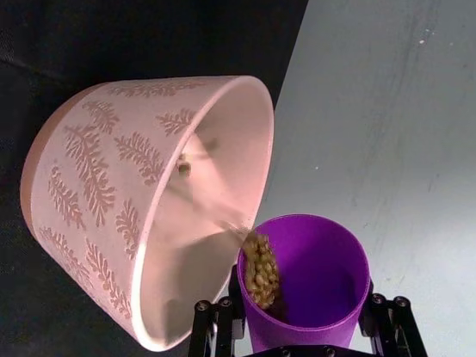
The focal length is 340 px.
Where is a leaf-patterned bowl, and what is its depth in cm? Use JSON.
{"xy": [140, 228], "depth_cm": 10.8}
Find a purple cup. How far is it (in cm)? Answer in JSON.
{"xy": [322, 261], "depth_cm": 16.4}
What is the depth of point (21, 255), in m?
0.158
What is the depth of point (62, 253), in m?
0.135
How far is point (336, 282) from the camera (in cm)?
16.2
